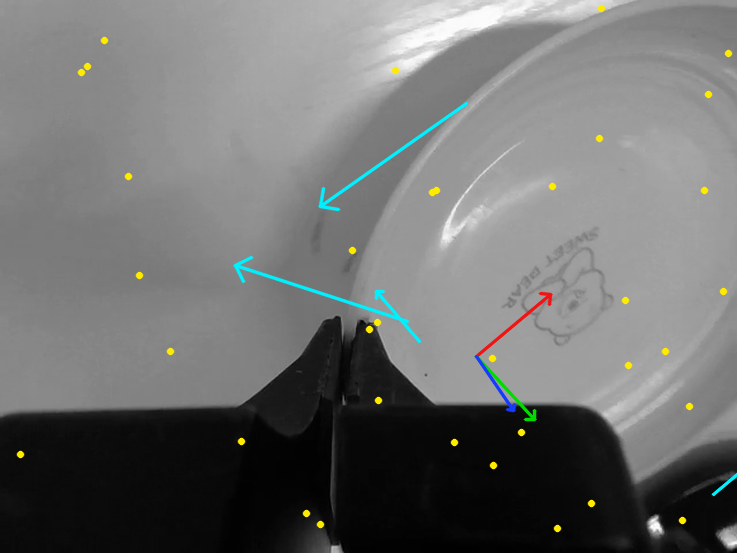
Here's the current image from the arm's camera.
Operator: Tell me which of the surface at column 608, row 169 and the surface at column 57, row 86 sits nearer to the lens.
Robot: the surface at column 57, row 86
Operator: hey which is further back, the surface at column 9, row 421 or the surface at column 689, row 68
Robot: the surface at column 689, row 68
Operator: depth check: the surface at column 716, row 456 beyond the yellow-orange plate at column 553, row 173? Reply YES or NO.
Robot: YES
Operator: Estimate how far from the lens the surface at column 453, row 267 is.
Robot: 164 mm
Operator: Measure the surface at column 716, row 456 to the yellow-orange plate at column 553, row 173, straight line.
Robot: 206 mm
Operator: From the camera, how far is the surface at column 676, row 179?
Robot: 165 mm
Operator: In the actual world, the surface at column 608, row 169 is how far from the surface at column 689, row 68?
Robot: 38 mm
